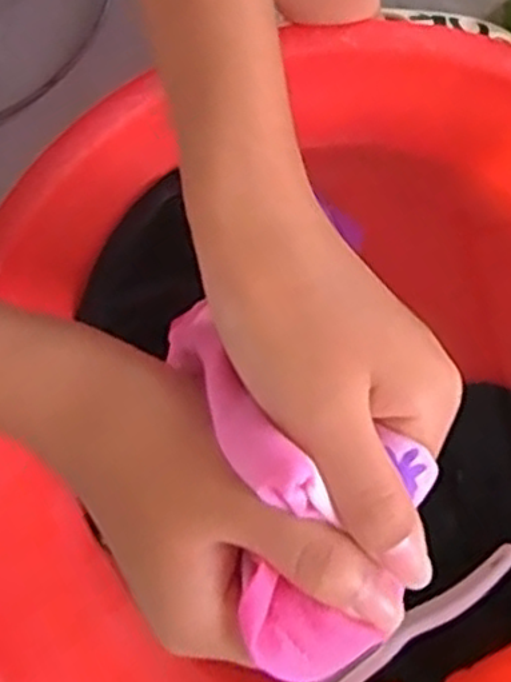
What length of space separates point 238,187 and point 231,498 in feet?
0.270

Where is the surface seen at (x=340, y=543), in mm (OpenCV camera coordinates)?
(23, 51, 235)

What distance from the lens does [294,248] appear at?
0.230m

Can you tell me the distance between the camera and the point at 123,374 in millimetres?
250

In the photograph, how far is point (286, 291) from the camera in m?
0.225

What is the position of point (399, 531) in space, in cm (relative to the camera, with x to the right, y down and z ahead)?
(3.8, 4.8, 23.0)

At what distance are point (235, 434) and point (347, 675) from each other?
539 millimetres

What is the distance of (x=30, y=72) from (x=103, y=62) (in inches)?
2.89

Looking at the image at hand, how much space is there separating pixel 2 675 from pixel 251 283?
46.2 centimetres

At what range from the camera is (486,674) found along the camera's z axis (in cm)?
70.7

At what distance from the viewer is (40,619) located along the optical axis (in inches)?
25.22

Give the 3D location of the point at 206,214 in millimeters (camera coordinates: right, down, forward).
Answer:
(-14, -36, 234)

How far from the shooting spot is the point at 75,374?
24.8 centimetres

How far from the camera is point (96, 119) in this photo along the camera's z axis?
57.5cm

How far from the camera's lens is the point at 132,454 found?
24.2 centimetres

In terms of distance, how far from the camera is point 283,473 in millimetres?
218
